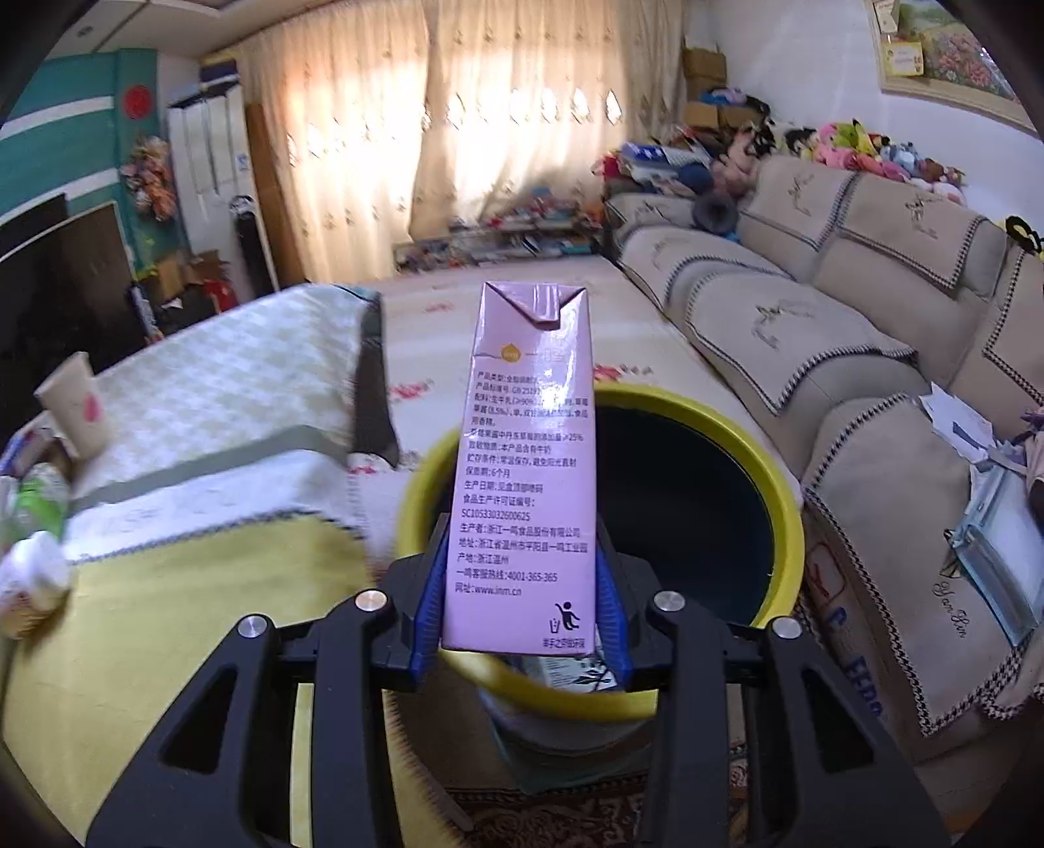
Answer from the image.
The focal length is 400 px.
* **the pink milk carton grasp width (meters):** 0.039
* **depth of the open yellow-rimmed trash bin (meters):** 0.202
